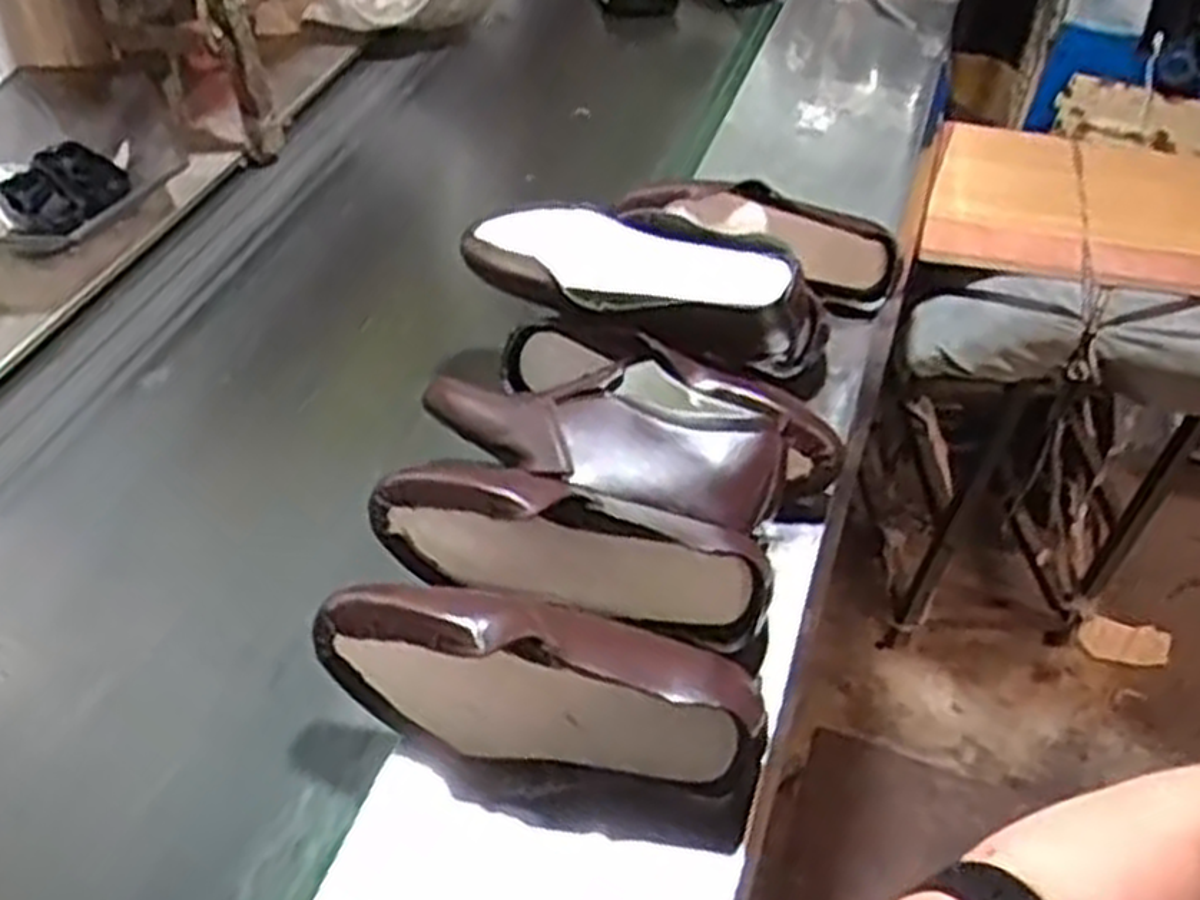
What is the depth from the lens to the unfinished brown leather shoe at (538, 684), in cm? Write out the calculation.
Opposite edges: (316, 653), (766, 710)
Actual size across the view ≈ 30.4 cm
Size in the image = sqrt((766 - 316)^2 + (710 - 653)^2) = 454 px
Focal length ≈ 1150 px
Depth = focal length * actual size / size in the image = 1150 * 30.4 / 454 = 77.0 cm
